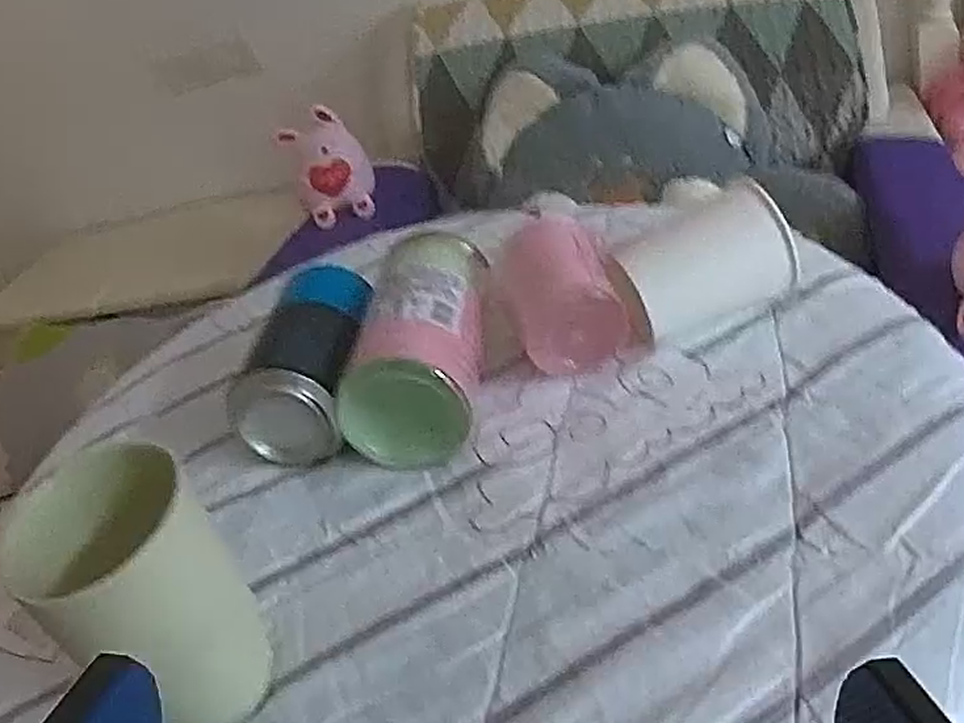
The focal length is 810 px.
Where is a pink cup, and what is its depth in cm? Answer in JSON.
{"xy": [556, 280], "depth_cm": 40.9}
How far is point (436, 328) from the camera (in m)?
0.389
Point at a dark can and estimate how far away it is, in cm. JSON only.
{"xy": [279, 404], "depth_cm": 39.7}
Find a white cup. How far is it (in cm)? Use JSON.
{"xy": [162, 570], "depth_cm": 24.4}
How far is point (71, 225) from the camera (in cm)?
179.2
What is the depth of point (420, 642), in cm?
31.2
